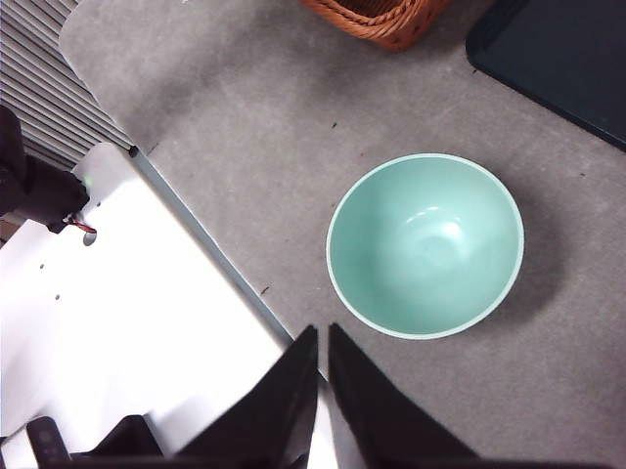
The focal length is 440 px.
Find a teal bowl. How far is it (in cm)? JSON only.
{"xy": [424, 241], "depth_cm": 32.7}
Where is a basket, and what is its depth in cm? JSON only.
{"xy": [394, 23], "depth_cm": 32.7}
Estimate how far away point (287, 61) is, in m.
0.441
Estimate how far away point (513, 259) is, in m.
0.259
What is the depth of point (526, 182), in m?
0.314
